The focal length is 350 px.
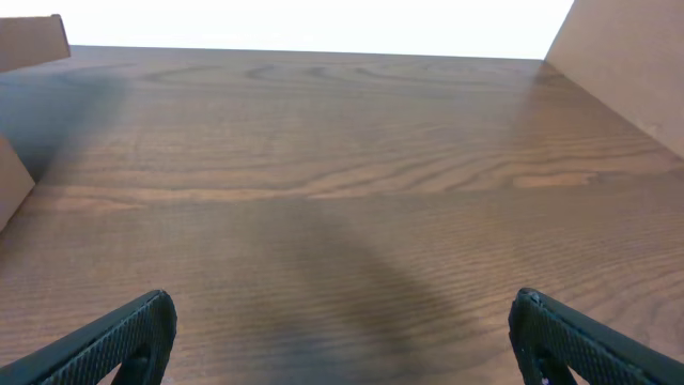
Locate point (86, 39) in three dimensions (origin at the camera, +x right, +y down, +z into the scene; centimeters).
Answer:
(-37.7, -22.6, 51.2)

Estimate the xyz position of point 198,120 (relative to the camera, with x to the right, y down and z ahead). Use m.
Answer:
(-0.163, -0.082, 0.400)

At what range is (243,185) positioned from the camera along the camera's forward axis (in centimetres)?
33.0

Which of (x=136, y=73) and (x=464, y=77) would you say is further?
(x=464, y=77)

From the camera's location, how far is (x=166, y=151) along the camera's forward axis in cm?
35.5

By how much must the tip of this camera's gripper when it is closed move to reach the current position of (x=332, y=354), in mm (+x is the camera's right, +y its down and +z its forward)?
(-4, 72, 130)

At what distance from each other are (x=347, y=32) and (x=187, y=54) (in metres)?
0.26

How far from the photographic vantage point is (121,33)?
0.52m

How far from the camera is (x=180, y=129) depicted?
383mm

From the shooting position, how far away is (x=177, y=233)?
0.28 meters

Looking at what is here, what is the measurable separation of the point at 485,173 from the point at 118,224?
36.1 cm

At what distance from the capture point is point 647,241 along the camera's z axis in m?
0.33

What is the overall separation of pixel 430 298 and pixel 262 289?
4.95 inches

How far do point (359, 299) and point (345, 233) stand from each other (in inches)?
2.47

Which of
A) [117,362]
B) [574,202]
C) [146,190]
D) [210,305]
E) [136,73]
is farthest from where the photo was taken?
[136,73]

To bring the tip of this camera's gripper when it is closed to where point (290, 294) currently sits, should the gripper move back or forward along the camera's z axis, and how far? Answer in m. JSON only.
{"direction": "forward", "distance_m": 0.158}

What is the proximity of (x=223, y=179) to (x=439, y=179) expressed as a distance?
0.22m

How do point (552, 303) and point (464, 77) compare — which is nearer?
point (552, 303)

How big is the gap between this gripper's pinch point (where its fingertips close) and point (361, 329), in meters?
0.16

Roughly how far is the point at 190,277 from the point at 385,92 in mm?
364

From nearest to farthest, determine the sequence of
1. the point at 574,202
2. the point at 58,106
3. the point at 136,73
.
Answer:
the point at 574,202, the point at 58,106, the point at 136,73

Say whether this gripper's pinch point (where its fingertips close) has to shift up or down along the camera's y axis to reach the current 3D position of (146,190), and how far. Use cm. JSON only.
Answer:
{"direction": "up", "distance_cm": 3.5}

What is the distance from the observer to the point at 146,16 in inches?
19.98

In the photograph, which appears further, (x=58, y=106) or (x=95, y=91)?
(x=95, y=91)

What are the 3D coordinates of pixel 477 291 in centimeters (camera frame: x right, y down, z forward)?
(10.9, 7.9, 27.1)

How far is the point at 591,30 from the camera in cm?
57.4

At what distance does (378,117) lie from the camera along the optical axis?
0.45 m
